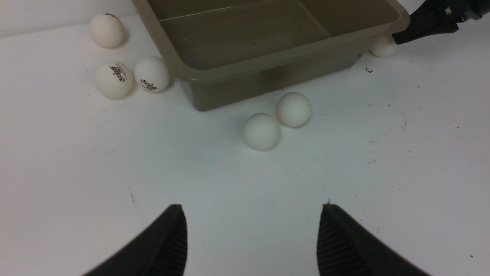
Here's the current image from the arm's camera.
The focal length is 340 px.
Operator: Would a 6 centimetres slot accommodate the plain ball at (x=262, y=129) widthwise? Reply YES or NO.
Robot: YES
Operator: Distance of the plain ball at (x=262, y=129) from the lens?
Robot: The estimated depth of the plain ball at (x=262, y=129) from the camera is 14.3 inches.
